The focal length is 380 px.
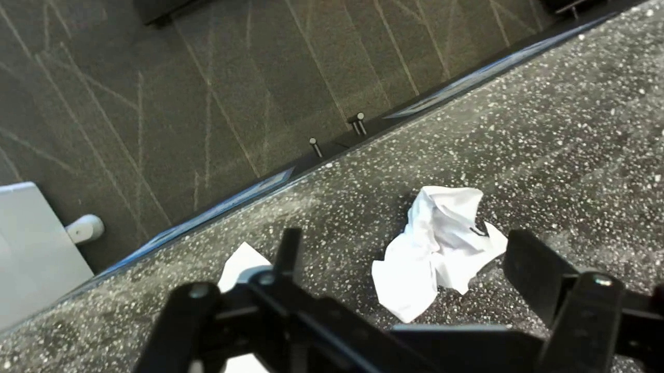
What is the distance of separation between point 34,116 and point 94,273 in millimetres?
492

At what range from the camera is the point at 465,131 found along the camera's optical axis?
0.302m

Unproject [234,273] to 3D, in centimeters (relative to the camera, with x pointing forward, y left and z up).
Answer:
(29.5, 7.7, -6.6)

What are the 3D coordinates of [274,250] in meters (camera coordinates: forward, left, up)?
(0.306, 0.047, -0.050)

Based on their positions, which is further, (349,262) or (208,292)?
(349,262)

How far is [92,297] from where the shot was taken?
30.3 centimetres

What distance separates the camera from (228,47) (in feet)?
3.594

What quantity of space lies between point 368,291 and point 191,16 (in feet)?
3.435

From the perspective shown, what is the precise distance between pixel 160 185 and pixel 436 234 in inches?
41.36

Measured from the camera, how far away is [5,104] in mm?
1085

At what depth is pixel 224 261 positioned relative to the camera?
30.5 cm

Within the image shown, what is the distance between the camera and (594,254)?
1.058 feet

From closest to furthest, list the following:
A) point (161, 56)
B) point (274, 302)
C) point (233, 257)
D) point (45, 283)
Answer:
point (274, 302), point (233, 257), point (45, 283), point (161, 56)

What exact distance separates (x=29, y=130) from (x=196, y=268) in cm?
112.7

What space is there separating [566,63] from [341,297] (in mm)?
259

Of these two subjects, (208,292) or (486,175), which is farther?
(486,175)

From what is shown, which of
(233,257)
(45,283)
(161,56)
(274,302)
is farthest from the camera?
(161,56)

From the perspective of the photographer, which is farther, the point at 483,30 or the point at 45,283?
the point at 483,30

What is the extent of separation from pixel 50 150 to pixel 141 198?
28.7cm

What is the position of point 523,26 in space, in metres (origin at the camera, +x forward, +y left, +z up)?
(1.131, -0.564, 0.483)

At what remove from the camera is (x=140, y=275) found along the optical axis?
30.3 cm

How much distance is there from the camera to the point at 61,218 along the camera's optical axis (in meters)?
1.137

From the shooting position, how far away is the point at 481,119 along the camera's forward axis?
0.301 meters
